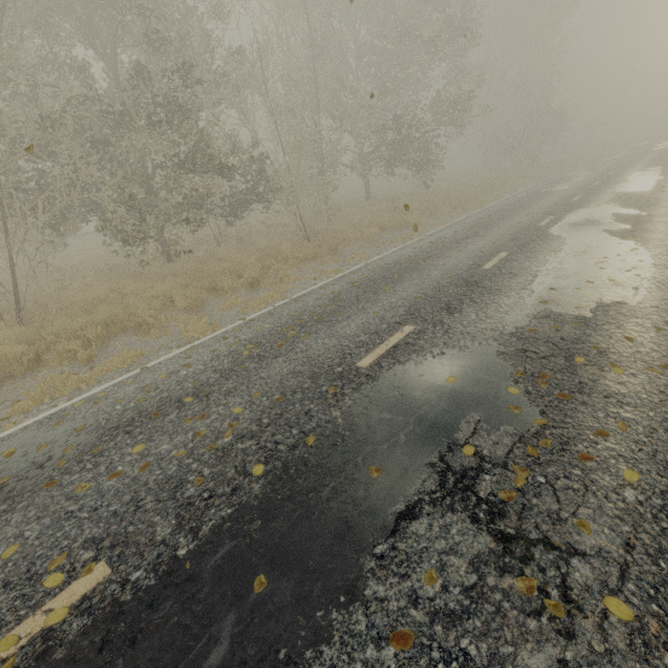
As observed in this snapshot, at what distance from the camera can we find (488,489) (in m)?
3.31

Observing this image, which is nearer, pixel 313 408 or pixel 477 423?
pixel 477 423

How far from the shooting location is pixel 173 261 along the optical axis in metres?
15.8

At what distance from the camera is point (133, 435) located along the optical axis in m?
4.75

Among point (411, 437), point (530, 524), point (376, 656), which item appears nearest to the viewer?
point (376, 656)

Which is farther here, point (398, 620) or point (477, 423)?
point (477, 423)

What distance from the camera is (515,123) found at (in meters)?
31.5

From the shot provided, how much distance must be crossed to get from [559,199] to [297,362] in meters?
15.7

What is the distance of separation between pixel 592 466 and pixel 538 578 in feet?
4.22

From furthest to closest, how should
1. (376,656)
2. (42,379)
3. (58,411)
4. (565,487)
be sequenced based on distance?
(42,379), (58,411), (565,487), (376,656)

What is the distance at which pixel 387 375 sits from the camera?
203 inches

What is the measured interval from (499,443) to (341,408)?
175 centimetres

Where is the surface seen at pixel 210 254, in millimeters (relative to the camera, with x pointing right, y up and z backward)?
(-4689, 3040, -14712)

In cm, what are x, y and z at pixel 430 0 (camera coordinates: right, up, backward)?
(459, 1582, -1797)

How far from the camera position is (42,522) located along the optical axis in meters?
3.65

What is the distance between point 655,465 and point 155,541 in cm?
432

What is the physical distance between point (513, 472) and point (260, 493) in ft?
7.51

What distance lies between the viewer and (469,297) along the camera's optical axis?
7.31 meters

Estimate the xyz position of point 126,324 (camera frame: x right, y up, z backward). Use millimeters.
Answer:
(-4978, 235, -9319)

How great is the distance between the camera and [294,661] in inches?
93.0

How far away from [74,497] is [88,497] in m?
0.17
